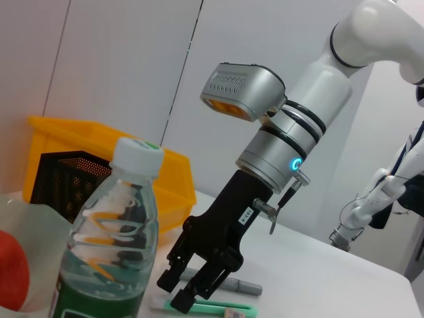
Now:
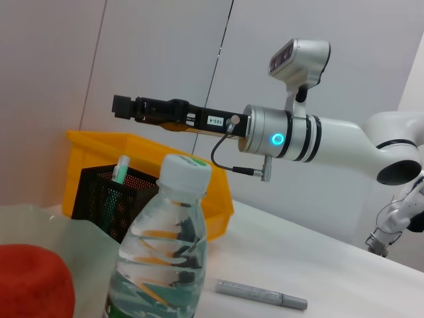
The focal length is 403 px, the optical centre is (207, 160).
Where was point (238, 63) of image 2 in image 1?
[207, 57]
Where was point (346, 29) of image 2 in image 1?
[312, 28]
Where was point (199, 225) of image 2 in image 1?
[151, 207]
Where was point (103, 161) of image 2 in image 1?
[64, 147]
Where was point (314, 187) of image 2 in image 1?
hidden
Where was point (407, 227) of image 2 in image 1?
[369, 224]
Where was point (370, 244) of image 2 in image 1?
[333, 239]
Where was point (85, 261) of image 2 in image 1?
[41, 245]
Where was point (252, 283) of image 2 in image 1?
hidden
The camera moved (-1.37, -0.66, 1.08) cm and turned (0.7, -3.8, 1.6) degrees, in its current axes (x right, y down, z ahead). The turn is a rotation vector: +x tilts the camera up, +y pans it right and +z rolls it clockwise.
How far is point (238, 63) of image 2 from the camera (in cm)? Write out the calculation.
Match in image 1: (207, 57)
Lens distortion: small
With the camera's turn undone = (207, 57) rotated by (-0.7, 3.8, -1.6) degrees = (231, 62)
Parallax in x = 231 - 238 = -7 px, too small to triangulate
Depth by eye: about 90.2 cm
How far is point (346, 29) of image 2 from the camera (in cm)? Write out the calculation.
Match in image 1: (312, 28)
Lens distortion: small
With the camera's turn undone = (312, 28) rotated by (-0.7, 3.8, -1.6) degrees = (337, 28)
Parallax in x = 337 - 346 = -9 px, too small to triangulate
Depth by eye: about 81.8 cm
